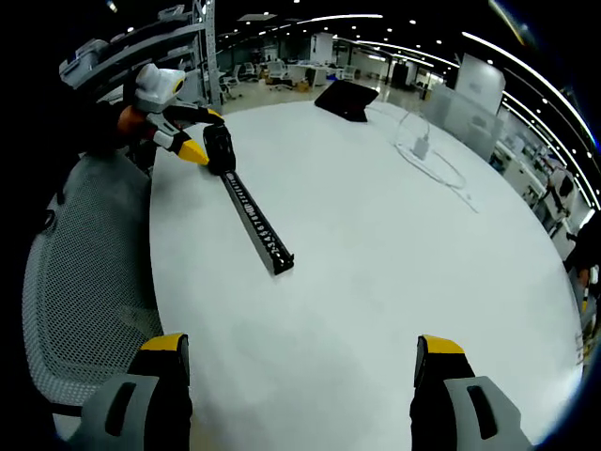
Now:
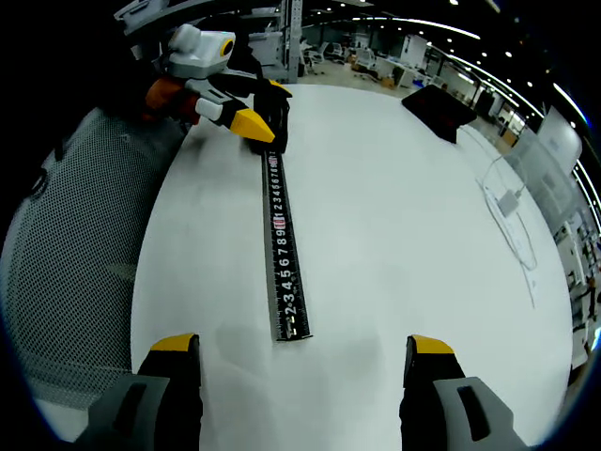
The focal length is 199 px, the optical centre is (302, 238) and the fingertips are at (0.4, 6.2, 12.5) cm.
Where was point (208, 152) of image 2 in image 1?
[176, 187]
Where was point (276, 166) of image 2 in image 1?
[234, 179]
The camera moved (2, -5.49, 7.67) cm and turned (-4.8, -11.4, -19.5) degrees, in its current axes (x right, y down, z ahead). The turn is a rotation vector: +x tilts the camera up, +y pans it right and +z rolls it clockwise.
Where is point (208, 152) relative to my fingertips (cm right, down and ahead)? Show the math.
Same point in image 1: (176, 187)
Lens distortion: too large to triangulate
Depth by eye ≈ 24.9 cm
Right of the camera ≈ -13.8 cm
Down from the camera ≈ -12.7 cm
From the fingertips = (right, down, depth) − fingertips = (-13.8, -12.7, 24.9) − (0.4, 6.2, 12.5) = (-14.2, -18.9, 12.4) cm
Between the fingers? no
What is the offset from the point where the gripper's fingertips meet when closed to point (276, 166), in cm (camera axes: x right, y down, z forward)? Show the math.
Same point in image 1: (234, 179)
Lens distortion: too large to triangulate
Depth by eye ≈ 22.1 cm
Right of the camera ≈ -3.0 cm
Down from the camera ≈ -8.4 cm
From the fingertips = (right, down, depth) − fingertips = (-3.0, -8.4, 22.1) − (0.4, 6.2, 12.5) = (-3.4, -14.6, 9.6) cm
Between the fingers? no
